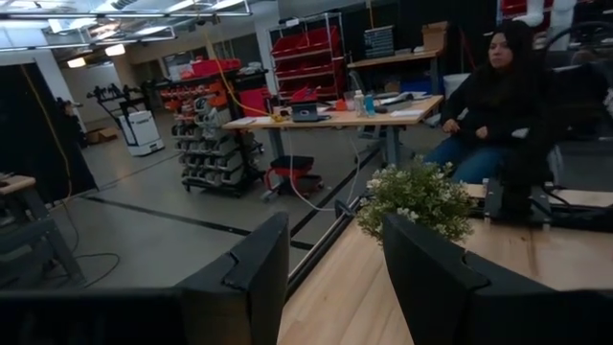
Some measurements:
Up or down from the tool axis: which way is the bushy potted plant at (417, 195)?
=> Down.
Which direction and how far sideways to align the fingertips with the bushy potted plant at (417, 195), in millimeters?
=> Right: 164 millimeters.
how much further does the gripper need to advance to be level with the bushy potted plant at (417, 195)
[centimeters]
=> About 36.4 centimeters.
